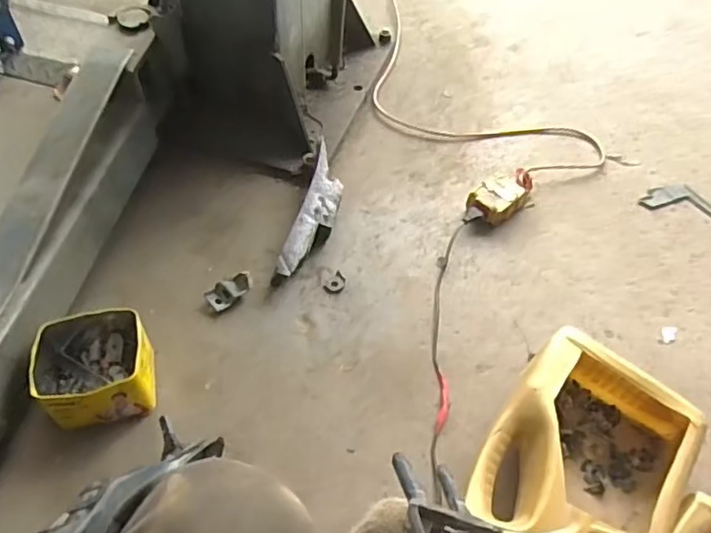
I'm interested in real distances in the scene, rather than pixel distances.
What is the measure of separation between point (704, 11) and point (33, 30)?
1.605 m

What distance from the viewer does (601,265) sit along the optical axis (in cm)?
98.1

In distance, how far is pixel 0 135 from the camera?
109.8cm

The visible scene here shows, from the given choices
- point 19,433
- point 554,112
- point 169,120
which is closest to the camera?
point 19,433

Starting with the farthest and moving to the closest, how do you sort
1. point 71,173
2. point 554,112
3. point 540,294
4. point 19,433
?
1. point 554,112
2. point 540,294
3. point 71,173
4. point 19,433

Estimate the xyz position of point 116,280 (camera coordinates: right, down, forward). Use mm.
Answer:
(-372, 22, 920)

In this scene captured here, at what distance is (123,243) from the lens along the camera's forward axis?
958 mm

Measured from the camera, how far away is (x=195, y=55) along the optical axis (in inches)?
41.97

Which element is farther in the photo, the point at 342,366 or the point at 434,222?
the point at 434,222

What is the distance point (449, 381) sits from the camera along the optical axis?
84.5 cm

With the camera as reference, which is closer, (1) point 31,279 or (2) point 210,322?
(1) point 31,279

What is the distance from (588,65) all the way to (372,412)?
0.955m

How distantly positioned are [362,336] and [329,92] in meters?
0.574

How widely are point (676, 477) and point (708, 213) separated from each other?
56.6 centimetres

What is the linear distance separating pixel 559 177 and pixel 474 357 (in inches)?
17.13

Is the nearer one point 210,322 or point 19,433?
point 19,433

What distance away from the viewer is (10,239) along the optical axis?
0.794 metres

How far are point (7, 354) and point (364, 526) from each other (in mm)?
681

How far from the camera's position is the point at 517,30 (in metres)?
1.446

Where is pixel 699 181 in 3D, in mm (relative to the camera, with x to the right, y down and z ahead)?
(641, -159, 1141)

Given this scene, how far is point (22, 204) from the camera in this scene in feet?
2.677

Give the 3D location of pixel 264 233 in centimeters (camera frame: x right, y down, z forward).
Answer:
(-15.4, -5.6, 100.7)

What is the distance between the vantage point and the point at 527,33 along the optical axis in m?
1.431
